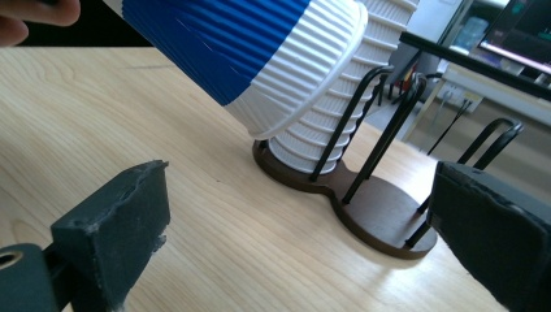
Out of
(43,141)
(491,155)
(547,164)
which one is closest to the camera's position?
(491,155)

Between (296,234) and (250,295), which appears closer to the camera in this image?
(250,295)

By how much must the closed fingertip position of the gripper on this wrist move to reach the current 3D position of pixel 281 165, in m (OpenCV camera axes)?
(-0.002, 0.004, 0.170)

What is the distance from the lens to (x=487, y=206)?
67mm

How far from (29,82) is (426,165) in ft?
1.682

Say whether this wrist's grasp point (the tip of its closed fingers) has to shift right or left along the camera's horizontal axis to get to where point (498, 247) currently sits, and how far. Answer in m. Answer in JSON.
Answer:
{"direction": "right", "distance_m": 0.043}

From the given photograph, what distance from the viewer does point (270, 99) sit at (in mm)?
109

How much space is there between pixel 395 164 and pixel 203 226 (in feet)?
0.991

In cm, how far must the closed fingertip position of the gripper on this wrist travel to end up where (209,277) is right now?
10.3

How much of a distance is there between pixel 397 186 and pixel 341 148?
91 millimetres

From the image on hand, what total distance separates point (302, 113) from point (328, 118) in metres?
0.148

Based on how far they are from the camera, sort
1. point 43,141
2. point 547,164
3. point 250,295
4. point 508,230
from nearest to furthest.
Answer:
point 508,230 < point 250,295 < point 43,141 < point 547,164

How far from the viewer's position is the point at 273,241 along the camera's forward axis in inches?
8.41

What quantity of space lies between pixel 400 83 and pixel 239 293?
12.584ft

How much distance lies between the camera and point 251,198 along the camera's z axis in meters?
0.245

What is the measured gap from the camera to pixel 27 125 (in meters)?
0.231

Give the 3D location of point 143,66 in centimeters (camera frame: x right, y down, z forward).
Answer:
(-18.8, -12.7, 40.3)

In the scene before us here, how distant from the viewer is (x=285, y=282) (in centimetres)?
18.7

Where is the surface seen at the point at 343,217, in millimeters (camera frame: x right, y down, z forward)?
(63, 56, 256)

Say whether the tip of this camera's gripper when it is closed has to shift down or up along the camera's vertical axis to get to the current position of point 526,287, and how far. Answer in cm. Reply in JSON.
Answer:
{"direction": "down", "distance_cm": 2.1}

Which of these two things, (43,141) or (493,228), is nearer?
(493,228)

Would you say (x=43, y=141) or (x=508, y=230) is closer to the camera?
(x=508, y=230)

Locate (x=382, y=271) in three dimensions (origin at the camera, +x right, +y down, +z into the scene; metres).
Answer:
(0.086, 0.092, 0.224)

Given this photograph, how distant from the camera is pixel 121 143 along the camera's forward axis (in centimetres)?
25.0

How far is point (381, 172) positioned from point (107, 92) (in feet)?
1.123

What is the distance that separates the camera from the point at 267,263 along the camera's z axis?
195 millimetres

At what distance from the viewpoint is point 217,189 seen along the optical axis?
0.242 meters
